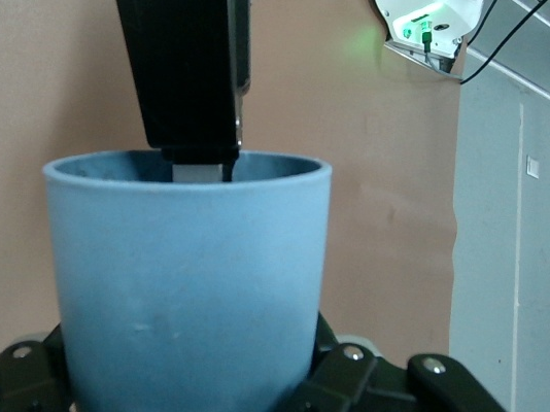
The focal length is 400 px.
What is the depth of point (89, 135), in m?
0.429
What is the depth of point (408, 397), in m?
0.100
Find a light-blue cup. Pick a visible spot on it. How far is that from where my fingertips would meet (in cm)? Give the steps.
Where the fingertips would meet: at (198, 320), depth ~ 16.4 cm
Light-blue cup: at (190, 282), depth ~ 7.8 cm
Ahead = object depth - fingertip depth = 7.8 - 16.4 = -8.6 cm
Right of the fingertips ~ 0.4 cm
Down from the fingertips ~ -4.0 cm
Distance = sqrt(ahead**2 + right**2 + down**2) = sqrt((-8.6)**2 + 0.4**2 + (-4.0)**2) = 9.5 cm
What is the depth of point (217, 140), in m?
0.119
